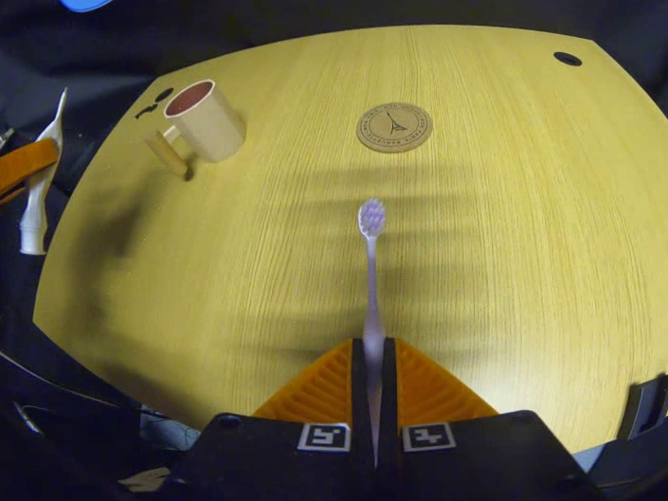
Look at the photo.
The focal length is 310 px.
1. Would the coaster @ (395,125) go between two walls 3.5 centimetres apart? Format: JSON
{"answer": false}
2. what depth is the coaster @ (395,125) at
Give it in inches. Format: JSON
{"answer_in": 13.4}
